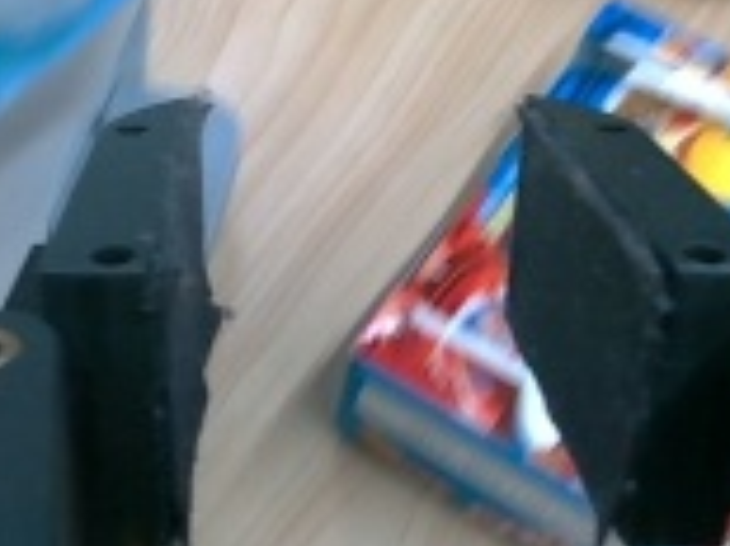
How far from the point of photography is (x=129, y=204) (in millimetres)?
90

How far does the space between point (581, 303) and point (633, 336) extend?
0.012 m

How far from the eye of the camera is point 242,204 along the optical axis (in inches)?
11.84

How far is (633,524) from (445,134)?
0.250 meters

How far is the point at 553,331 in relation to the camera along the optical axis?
10.4 cm

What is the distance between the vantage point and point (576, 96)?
30.5 centimetres

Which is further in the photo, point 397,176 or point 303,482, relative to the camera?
point 397,176

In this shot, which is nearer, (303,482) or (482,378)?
(482,378)

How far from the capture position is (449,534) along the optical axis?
0.257 meters

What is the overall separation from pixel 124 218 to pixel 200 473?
0.577ft

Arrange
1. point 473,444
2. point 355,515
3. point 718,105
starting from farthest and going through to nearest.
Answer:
1. point 718,105
2. point 355,515
3. point 473,444

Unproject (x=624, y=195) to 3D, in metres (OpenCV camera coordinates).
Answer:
(0.023, -0.007, 0.092)

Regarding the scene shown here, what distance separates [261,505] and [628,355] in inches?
7.05

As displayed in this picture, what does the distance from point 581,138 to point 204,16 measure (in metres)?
0.260

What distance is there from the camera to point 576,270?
97mm

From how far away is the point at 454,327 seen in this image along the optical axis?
24.3 cm

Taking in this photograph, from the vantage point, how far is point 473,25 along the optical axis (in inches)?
14.29

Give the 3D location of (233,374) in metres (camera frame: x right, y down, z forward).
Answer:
(-0.035, 0.026, 0.270)

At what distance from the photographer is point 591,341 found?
94 mm

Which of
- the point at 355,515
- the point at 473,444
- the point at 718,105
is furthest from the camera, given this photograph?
the point at 718,105

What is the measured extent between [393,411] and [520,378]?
1.19 inches

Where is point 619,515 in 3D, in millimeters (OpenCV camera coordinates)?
(21, 20, 90)

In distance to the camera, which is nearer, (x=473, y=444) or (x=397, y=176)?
(x=473, y=444)
